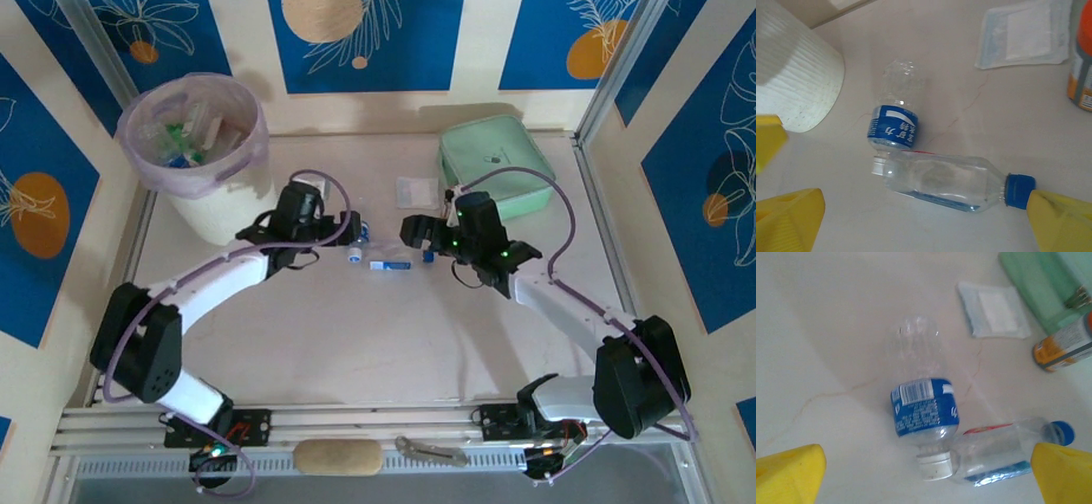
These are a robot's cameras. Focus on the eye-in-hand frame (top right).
(1) Move the end effector until it points at the orange-capped jar @ column 1081, row 58 — how far in each direction, sideways and vertical? (in metres) Return JSON. Use signs: + is right and down.
Solution: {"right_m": 0.113, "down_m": -0.050}
(2) how much further does the gripper need to advance to be level with the blue cap @ column 1020, row 191
(in metres) Return JSON.
Solution: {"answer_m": 0.067}
(3) Before grasping the flat white packet @ column 1025, row 34, what lateral and vertical alignment move is needed? (in metres) Return JSON. Count right and down as positive.
Solution: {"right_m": 0.127, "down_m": -0.060}
(4) If the gripper moves 0.05 m in the direction it points, is it still short of the orange-capped jar @ column 1081, row 58, or not? Return JSON.
Solution: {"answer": true}
(5) The bin @ column 793, row 79 sideways from the fingers: how far? (in metres) Return JSON. Use signs: + is right.
Solution: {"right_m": -0.233}
(6) Align with the white cap @ column 878, row 166: left or right? Return JSON.
Solution: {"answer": "left"}
